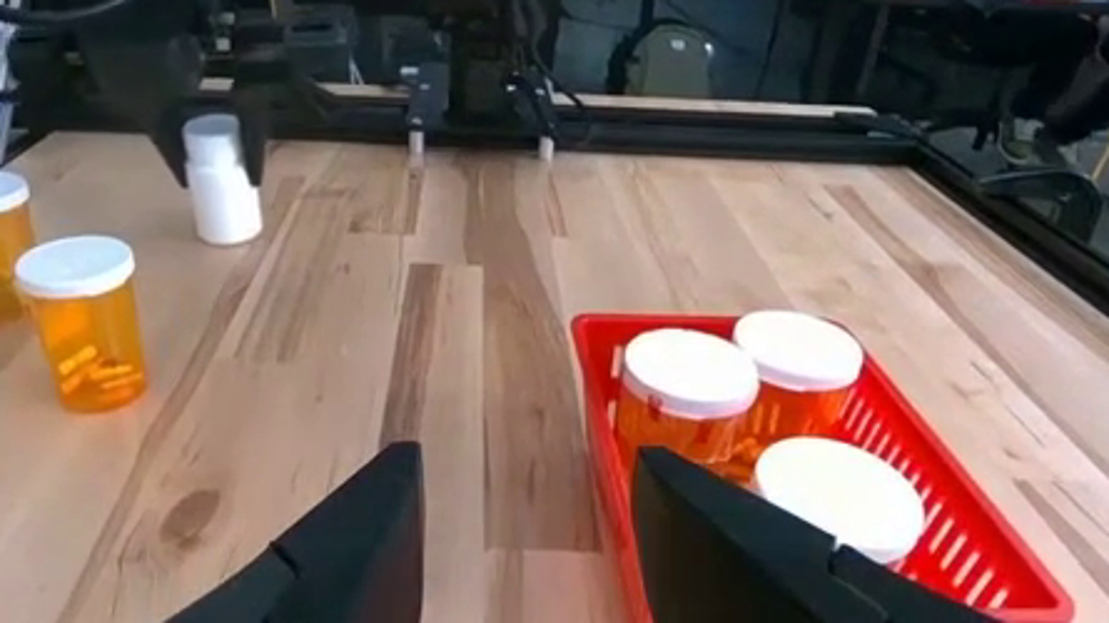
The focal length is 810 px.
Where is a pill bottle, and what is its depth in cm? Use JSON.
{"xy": [76, 272], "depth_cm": 32.7}
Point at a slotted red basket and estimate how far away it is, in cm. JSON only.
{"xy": [973, 559], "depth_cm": 23.5}
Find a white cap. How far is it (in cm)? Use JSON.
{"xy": [823, 479], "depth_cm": 23.0}
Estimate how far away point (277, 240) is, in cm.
51.1
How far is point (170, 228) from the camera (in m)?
0.523
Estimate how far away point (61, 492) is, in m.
0.311
